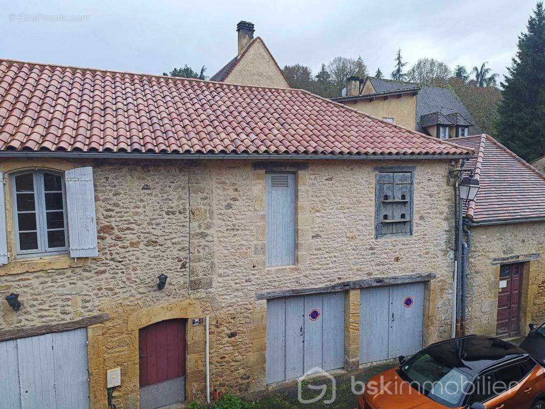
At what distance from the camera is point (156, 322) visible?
6988 mm

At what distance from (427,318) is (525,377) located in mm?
3135

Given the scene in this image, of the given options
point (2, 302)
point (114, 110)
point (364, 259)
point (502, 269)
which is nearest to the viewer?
point (2, 302)

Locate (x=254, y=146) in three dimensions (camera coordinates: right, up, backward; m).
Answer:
(-0.33, 1.06, -7.03)

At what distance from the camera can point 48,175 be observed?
243 inches

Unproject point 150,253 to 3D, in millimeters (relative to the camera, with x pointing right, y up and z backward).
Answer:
(-2152, -858, -6785)

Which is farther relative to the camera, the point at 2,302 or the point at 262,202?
the point at 262,202

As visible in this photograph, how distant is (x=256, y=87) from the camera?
10156 mm

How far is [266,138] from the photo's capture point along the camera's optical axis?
745cm

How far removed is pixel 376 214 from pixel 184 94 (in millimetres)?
5045

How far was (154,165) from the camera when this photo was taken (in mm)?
6719

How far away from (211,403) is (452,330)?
6010 mm

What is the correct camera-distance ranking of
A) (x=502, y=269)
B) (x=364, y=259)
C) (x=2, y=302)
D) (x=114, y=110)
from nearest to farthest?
1. (x=2, y=302)
2. (x=114, y=110)
3. (x=364, y=259)
4. (x=502, y=269)

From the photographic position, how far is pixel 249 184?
7434 mm

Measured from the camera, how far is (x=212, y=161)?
707 cm

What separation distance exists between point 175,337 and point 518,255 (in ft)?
28.9

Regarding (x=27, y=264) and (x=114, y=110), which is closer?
(x=27, y=264)

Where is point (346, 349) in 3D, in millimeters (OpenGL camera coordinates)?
(1673, -3293, -8742)

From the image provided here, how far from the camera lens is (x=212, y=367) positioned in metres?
7.39

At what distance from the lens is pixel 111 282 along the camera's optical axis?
21.5 ft

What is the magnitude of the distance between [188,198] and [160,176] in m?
0.62

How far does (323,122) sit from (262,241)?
324cm
